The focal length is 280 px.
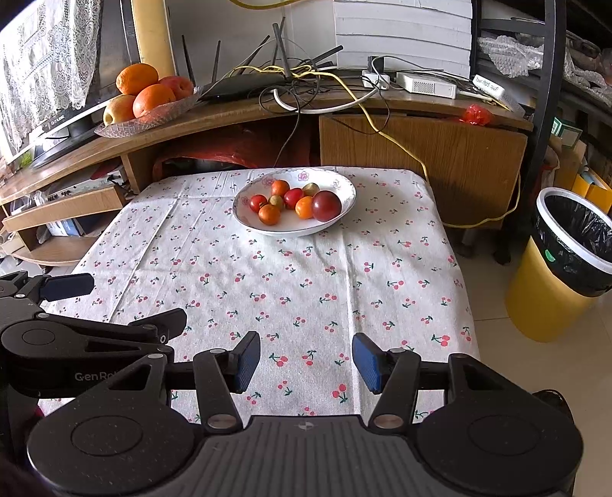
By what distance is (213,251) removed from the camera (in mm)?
385

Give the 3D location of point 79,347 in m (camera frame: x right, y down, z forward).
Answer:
(-0.096, 0.033, 0.088)

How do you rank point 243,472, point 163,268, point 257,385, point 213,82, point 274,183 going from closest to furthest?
point 243,472 < point 257,385 < point 163,268 < point 274,183 < point 213,82

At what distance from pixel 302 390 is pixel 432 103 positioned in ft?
1.64

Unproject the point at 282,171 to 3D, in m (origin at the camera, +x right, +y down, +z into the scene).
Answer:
(-0.041, -0.170, 0.468)

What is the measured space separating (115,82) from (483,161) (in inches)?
36.45

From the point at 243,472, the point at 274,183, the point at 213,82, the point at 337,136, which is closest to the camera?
the point at 243,472

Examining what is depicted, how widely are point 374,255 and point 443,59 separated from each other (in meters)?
0.69

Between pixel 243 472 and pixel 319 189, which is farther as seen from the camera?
pixel 319 189

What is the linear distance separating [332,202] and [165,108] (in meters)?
0.34

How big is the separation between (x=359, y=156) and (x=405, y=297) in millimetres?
310

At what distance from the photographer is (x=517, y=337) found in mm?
505

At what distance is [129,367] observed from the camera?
73 millimetres

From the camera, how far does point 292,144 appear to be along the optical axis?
628mm

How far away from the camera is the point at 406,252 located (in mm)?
343

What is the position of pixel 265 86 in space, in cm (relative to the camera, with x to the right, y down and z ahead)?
(-8.4, -37.2, 48.6)

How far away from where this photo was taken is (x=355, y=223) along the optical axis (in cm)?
39.9

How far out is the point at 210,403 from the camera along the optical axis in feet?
0.21

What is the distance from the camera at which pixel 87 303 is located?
317 mm

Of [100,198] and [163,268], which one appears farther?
[100,198]

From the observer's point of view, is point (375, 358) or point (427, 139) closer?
point (375, 358)

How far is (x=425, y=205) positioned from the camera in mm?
410

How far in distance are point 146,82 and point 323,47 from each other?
483mm
